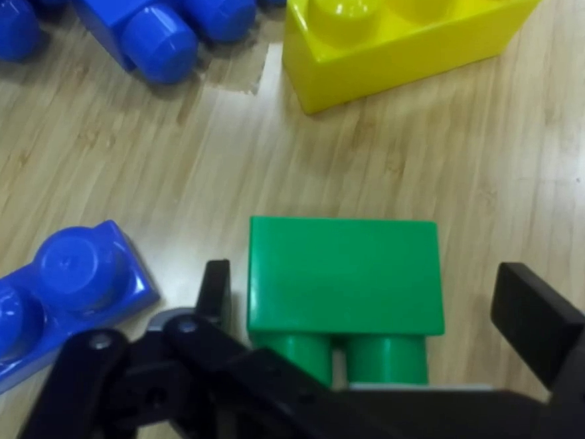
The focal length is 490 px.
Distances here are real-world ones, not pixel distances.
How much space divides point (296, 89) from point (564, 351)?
0.466 ft

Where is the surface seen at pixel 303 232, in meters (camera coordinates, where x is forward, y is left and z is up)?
(0.158, -0.003, -0.004)

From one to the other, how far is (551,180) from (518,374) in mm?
81

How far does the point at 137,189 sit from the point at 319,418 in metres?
0.146

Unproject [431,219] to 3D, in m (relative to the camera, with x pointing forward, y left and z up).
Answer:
(0.201, -0.057, 0.000)

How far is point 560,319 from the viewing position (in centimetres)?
12.9

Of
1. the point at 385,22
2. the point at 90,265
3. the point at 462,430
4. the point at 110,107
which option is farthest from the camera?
the point at 110,107

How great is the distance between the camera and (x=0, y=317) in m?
0.149

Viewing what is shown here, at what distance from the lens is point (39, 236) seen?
0.194 meters

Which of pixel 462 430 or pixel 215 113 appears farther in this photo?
pixel 215 113

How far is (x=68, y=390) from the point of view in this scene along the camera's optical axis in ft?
0.298

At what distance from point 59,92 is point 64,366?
0.154 metres

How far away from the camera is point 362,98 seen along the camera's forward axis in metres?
0.217

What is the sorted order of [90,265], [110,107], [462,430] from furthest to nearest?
1. [110,107]
2. [90,265]
3. [462,430]

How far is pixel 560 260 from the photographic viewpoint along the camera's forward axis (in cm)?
19.8

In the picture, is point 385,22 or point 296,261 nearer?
point 296,261

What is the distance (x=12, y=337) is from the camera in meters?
0.151

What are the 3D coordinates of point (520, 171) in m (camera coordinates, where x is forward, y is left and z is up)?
(0.208, -0.095, 0.020)

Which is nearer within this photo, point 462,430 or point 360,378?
point 462,430

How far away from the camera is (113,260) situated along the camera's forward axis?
0.521 feet

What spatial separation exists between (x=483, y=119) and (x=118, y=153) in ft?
0.517

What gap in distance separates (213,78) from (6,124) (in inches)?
3.61

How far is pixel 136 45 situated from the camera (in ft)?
0.636
